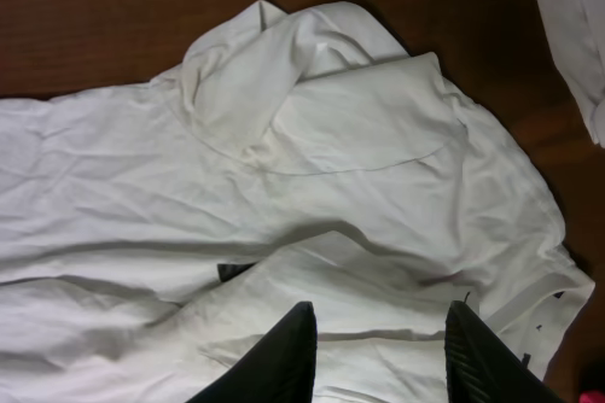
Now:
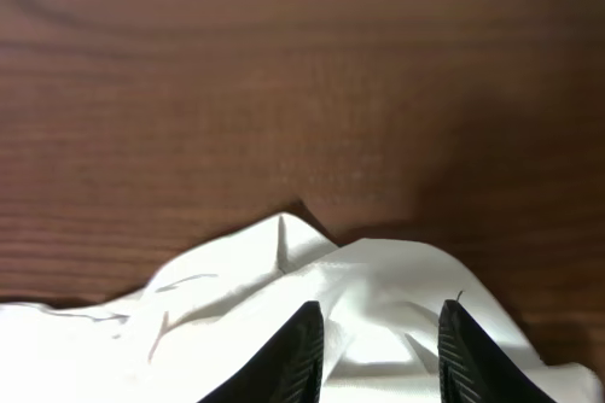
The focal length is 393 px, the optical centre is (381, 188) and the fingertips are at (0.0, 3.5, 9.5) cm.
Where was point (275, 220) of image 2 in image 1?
[257, 5]
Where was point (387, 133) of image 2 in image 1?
out of view
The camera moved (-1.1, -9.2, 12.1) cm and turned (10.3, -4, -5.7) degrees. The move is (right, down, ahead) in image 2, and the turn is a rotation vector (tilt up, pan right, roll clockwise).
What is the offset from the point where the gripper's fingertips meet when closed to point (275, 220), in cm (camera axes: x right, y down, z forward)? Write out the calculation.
Match in image 1: (257, 5)
Lens distortion: small
Corrected for the turn = (257, 5) rotated by (-10.3, 4, 5.7) degrees = (307, 78)
Parallax in y = 78 - 220 = -142 px
Pixels from centre = 78 - 188 = -110 px
Depth = (focal length * move down - pixels from centre * move ahead) / parallax = (393 * (-9.2) - (-110) * 12.1) / (-142) = (-3615.6 - (-1331)) / (-142) = -2284.6 / (-142) = 16.1 cm
Right of the camera = (x - centre x) * depth / focal length = (275 - 381) * 16.1 / 393 = -4.3 cm
Down from the camera = (y - centre y) * depth / focal length = (220 - 188) * 16.1 / 393 = 1.3 cm
From the fingertips = (right, down, depth) - fingertips = (-4.3, 1.3, 16.1) - (0.0, 3.5, 9.5) = (-4.3, -2.2, 6.6) cm
Is that point where the fingertips would close? no
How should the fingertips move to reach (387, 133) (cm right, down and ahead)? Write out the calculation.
Match in image 1: out of view, so can't triangulate
Depth: about 16.1 cm
Right of the camera = (x - centre x) * depth / focal length = (387 - 381) * 16.1 / 393 = 0.2 cm
Down from the camera = (y - centre y) * depth / focal length = (133 - 188) * 16.1 / 393 = -2.3 cm
From the fingertips = (right, down, depth) - fingertips = (0.2, -2.3, 16.1) - (0.0, 3.5, 9.5) = (0.2, -5.8, 6.6) cm
Is that point where the fingertips would close? no
